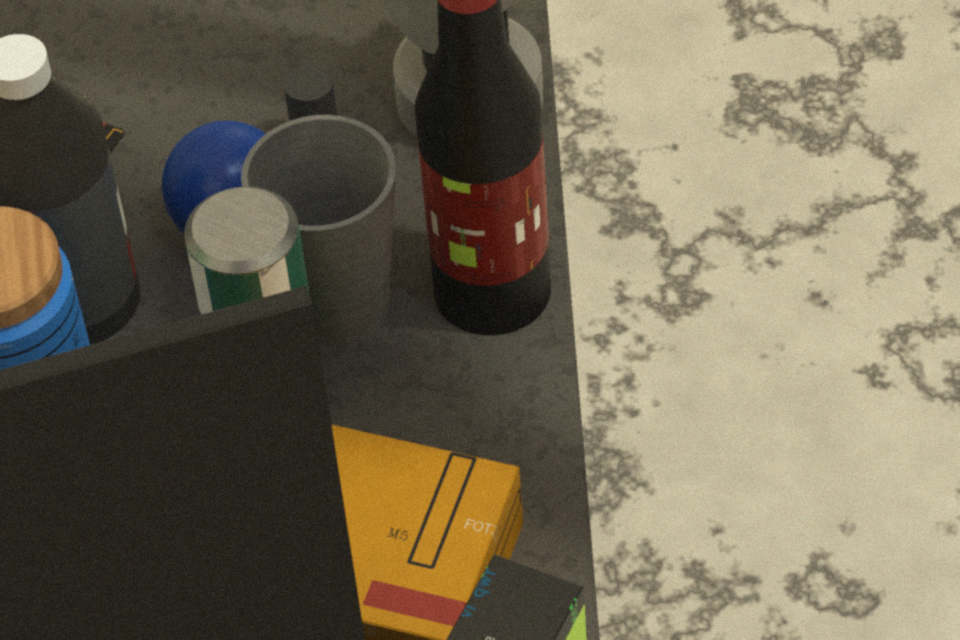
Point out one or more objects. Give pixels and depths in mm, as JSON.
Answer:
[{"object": "bottle", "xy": [66, 182], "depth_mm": 1403}]

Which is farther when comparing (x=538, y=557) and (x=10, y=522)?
(x=538, y=557)

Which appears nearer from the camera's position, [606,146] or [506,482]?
[506,482]

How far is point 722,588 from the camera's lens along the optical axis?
7.433 ft

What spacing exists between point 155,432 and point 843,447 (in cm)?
145.0

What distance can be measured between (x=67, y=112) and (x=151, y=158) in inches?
6.98

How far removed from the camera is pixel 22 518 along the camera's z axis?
3.155 feet

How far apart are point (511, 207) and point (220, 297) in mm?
150

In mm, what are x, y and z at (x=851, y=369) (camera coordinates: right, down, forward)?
(302, 40, 2392)

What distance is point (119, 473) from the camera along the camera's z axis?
0.960 m

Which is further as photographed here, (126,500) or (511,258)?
(511,258)

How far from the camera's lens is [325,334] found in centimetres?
147.7

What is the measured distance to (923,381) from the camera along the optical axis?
2380 mm

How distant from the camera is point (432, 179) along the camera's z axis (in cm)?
140.9

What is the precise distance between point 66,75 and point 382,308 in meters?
0.257

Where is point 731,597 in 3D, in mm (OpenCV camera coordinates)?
(193, 213, 2260)

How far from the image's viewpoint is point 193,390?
94.0cm

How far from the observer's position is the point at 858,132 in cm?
255.4
